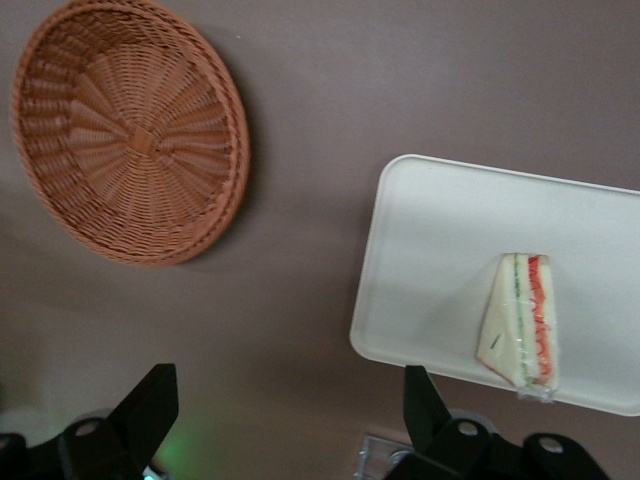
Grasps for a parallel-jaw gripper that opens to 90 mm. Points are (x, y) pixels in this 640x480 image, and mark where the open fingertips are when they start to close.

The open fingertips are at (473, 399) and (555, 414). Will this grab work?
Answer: No

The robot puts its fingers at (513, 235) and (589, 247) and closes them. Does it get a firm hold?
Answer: No

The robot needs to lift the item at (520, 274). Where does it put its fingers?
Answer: [[483, 367], [559, 391]]

